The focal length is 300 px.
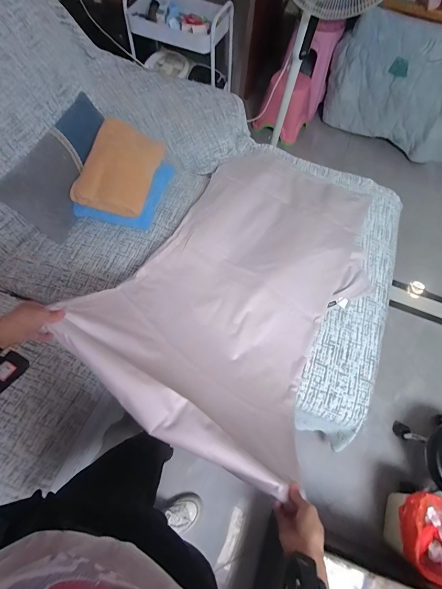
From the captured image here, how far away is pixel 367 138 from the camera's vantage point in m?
2.180

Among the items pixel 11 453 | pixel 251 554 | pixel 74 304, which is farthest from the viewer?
pixel 251 554

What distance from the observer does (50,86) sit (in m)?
1.172

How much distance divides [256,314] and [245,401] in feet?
0.976

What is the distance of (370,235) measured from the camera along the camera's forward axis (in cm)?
119.3

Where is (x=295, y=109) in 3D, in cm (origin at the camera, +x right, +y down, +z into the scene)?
(50.9, -127.4, 203.7)

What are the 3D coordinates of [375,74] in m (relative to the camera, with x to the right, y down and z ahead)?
(0.996, -1.423, 1.918)

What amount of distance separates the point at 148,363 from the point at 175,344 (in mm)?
119

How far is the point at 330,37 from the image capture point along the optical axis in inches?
73.78

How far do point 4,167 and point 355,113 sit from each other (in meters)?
2.217

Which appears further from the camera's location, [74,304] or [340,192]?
[340,192]

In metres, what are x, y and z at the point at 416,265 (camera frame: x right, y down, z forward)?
(1.305, -0.191, 1.986)

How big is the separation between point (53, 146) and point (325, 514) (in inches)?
67.65

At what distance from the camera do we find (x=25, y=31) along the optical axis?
3.662 ft

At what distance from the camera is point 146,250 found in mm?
1131

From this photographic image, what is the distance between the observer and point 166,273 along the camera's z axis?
1.002 m

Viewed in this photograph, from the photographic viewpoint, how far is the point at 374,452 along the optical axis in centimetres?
121.9

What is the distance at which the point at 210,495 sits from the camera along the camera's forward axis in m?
1.118

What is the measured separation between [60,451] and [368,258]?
123.2cm

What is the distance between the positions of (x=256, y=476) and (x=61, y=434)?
64.3cm

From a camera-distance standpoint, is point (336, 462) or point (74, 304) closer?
point (74, 304)

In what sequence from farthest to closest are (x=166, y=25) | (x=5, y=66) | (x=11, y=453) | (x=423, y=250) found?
(x=423, y=250) > (x=166, y=25) > (x=5, y=66) > (x=11, y=453)
